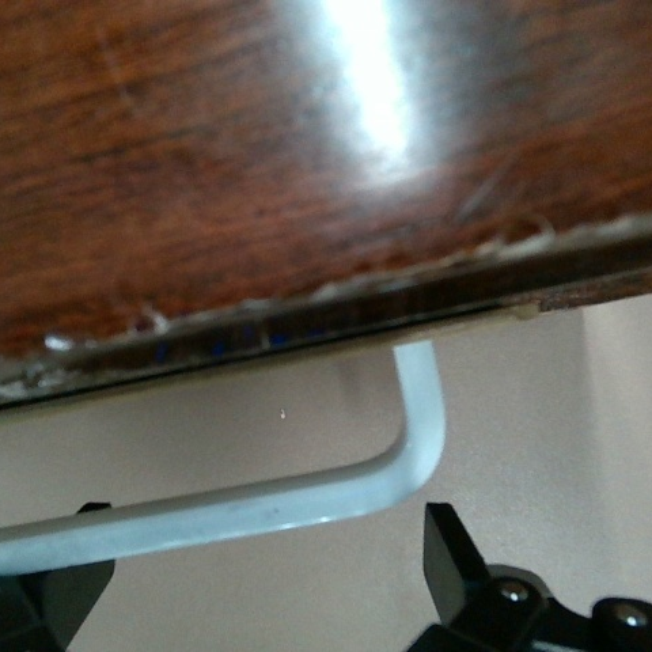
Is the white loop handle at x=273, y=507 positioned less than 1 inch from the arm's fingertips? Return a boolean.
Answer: False
